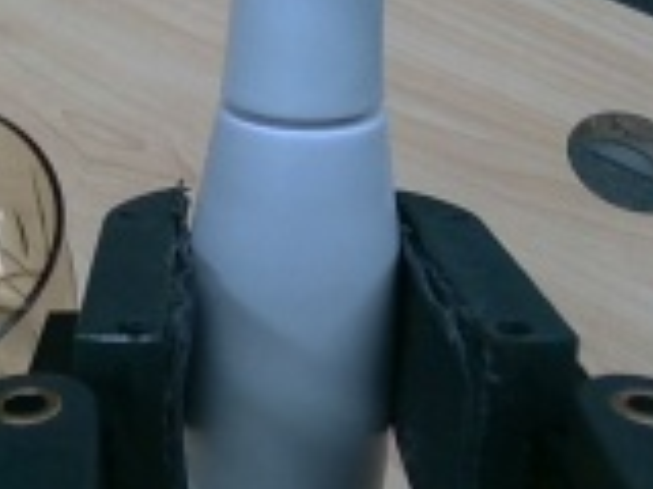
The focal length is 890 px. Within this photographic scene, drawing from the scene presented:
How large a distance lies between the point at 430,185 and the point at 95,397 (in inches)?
10.71

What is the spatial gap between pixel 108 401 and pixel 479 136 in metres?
0.296

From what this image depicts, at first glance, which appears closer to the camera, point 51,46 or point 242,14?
point 242,14

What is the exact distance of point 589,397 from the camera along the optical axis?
0.247ft

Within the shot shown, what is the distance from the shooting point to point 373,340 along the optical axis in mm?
94

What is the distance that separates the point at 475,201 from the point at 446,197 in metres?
0.010

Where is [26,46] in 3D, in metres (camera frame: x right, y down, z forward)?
(-0.123, -0.081, 0.348)

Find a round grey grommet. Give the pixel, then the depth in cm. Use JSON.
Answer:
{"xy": [630, 160], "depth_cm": 35.9}

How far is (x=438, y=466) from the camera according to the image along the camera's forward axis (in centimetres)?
8.6

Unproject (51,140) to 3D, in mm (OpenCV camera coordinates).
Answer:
(-105, -39, 324)

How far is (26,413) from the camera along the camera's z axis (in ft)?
0.229

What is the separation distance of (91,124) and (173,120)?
0.032 meters

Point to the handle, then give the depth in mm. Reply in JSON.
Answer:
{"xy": [304, 226], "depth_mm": 86}

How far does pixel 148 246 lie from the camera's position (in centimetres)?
8.9

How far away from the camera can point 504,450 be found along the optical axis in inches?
3.13

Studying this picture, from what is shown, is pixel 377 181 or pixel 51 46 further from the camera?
pixel 51 46

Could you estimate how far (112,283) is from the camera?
82 millimetres

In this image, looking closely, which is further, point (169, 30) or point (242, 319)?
point (169, 30)

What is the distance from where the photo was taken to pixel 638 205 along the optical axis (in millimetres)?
348
